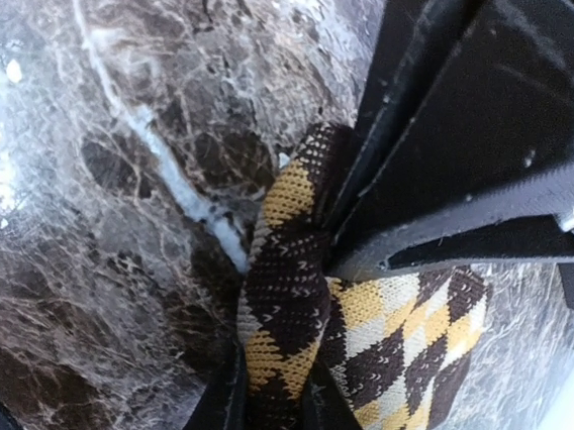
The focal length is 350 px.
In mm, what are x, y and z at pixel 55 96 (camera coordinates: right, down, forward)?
(-51, -26, 61)

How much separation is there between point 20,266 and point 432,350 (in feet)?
0.434

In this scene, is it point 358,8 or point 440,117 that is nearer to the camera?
point 440,117

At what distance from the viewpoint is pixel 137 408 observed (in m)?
0.080

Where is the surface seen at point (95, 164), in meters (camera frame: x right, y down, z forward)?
(-0.043, -0.011, 0.069)

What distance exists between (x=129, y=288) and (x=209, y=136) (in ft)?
0.137

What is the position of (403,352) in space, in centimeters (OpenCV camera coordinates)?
(4.0, 4.6, 10.6)

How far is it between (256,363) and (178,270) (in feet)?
0.097

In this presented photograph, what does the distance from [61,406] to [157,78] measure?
0.291ft

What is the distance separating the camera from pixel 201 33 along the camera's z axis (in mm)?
76

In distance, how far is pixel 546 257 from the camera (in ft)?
0.191

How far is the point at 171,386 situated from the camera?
84 millimetres

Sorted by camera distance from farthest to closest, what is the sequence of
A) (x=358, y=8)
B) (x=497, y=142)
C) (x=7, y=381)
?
(x=358, y=8) > (x=7, y=381) > (x=497, y=142)

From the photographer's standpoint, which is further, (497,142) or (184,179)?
(184,179)

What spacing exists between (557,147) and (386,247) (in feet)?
0.136

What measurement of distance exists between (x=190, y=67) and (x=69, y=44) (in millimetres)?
30

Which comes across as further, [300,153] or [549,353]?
[549,353]

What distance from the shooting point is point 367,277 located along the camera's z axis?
3.48 inches

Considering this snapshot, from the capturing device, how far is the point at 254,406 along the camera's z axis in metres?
0.071

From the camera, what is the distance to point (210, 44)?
78 millimetres

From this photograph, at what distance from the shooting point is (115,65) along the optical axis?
67 millimetres

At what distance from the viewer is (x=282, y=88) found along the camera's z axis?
89mm

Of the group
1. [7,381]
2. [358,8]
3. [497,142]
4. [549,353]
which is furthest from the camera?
[549,353]
